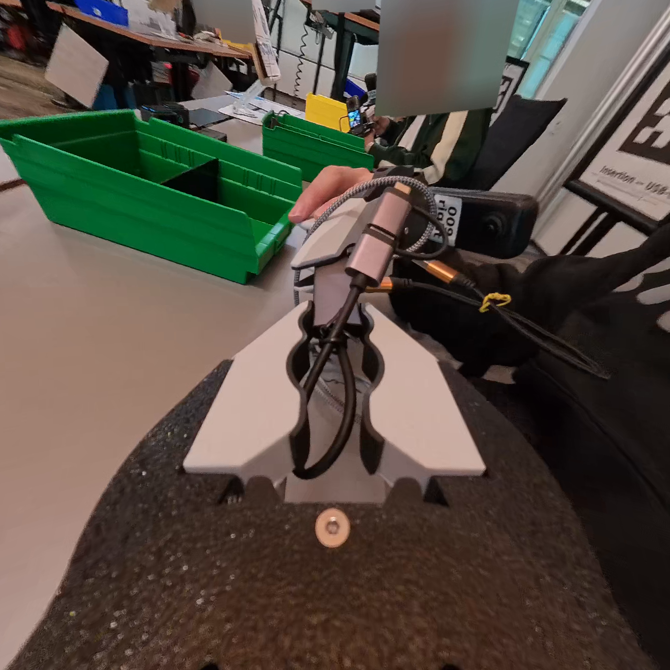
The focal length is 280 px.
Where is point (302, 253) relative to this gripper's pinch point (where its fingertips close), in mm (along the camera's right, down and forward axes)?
(-18, -31, 5)

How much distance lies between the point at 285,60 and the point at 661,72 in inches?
222.68

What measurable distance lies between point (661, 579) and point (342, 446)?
0.235 meters

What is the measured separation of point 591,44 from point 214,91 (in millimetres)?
3864

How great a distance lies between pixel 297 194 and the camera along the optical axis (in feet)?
1.533

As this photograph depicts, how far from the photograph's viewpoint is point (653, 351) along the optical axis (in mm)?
236

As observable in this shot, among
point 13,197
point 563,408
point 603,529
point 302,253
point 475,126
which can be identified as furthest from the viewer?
point 475,126

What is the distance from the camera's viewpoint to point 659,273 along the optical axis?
0.266 m

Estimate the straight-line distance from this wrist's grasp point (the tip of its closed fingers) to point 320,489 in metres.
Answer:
0.154

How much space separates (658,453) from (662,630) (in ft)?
0.337

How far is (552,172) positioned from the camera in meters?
3.253

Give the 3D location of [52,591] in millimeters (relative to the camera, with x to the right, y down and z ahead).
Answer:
(-154, 140, 153)

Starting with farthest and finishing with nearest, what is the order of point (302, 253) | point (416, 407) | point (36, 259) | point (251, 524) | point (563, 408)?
point (36, 259) → point (563, 408) → point (302, 253) → point (416, 407) → point (251, 524)

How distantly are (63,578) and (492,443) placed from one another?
238 mm

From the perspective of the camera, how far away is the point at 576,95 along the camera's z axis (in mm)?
2849

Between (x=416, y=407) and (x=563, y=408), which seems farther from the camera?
(x=563, y=408)

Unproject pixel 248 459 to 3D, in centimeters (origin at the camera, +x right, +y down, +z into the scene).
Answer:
(-2.0, 2.9, 6.5)

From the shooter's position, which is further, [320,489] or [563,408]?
[563,408]

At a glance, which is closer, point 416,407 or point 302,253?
point 416,407

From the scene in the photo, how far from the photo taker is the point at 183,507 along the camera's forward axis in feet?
0.184

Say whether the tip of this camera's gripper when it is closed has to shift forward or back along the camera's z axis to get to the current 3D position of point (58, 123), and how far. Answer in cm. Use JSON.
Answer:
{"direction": "forward", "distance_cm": 19.2}

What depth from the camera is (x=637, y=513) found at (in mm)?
190

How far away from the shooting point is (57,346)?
0.250 metres

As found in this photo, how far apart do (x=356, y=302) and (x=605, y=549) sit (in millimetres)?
244

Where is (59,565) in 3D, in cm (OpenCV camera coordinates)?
(-15.7, 13.1, 16.0)

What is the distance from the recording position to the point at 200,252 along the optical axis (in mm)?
347

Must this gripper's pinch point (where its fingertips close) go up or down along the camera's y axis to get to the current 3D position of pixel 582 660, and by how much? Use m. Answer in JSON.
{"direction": "down", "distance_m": 0.057}
